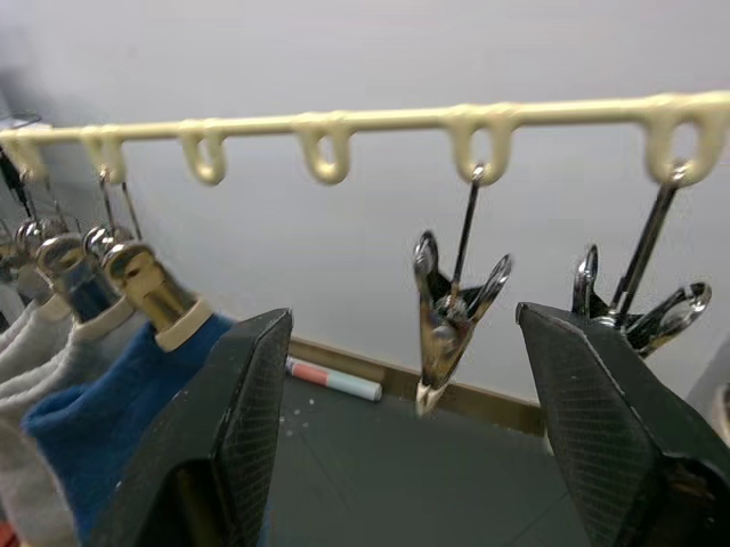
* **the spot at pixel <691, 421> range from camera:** 2.5 inches
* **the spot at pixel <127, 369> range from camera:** 6.8 inches
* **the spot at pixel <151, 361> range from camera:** 6.9 inches
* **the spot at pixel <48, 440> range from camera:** 6.5 inches
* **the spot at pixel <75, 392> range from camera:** 6.9 inches
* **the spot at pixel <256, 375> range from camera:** 3.0 inches
